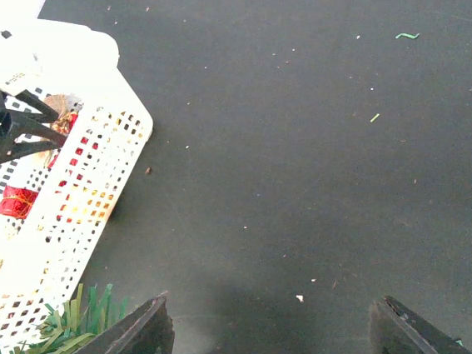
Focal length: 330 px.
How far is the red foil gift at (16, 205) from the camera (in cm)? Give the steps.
Actual size ~ 3.4 cm
Opposite edges: (13, 217), (21, 188)
Size in the image = sqrt((21 - 13)**2 + (217 - 188)**2) = 30 px
Distance = focal length * actual size / size in the image = 330 * 3.4 / 30 = 37.4 cm
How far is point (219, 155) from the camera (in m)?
0.331
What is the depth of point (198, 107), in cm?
35.9
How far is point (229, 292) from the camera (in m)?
0.290
